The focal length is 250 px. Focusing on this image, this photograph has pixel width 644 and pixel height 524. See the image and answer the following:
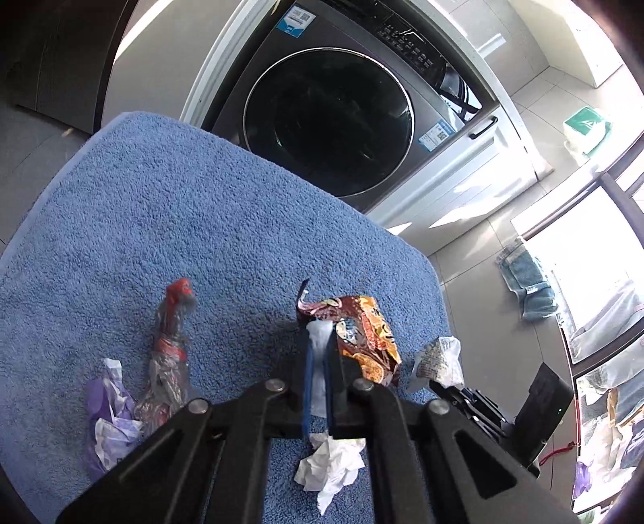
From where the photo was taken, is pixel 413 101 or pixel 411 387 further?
pixel 413 101

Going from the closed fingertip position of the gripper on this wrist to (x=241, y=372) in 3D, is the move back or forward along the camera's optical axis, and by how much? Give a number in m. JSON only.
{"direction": "forward", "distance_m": 0.031}

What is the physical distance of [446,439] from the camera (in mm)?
49

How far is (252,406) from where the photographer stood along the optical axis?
0.067 metres

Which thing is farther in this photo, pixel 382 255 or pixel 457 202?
pixel 457 202

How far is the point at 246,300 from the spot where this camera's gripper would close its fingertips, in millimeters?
87

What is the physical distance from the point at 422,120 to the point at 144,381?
2.548 ft

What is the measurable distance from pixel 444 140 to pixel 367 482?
81.2cm

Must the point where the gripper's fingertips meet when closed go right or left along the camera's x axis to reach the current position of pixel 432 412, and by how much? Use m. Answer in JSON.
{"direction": "right", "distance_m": 0.035}

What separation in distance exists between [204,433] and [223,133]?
773 millimetres

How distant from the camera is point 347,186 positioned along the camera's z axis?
0.750 meters

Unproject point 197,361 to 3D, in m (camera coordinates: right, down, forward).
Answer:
(-0.083, 0.061, 0.146)

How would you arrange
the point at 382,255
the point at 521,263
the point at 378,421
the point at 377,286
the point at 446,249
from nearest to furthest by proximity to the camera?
the point at 378,421, the point at 377,286, the point at 382,255, the point at 521,263, the point at 446,249

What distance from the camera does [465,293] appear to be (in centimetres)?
84.5

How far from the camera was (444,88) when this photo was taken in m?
0.469

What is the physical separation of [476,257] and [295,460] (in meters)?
0.987

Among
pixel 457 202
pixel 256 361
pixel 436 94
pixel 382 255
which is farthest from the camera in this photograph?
pixel 457 202

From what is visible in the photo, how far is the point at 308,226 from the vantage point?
28.4 cm

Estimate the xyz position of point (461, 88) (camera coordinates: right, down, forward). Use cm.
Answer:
(40.1, -51.2, 46.2)

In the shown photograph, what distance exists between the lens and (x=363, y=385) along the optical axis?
0.080 m

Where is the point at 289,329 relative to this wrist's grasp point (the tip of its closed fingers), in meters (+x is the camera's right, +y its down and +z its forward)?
(-0.025, 0.015, 0.075)

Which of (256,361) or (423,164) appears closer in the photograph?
(256,361)

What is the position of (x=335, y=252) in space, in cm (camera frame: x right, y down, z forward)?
(2.0, -2.2, 28.9)

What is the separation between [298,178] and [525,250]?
0.845 metres

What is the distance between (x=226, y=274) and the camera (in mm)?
193

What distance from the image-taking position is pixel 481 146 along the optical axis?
24.09 inches

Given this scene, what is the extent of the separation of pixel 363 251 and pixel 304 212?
96mm
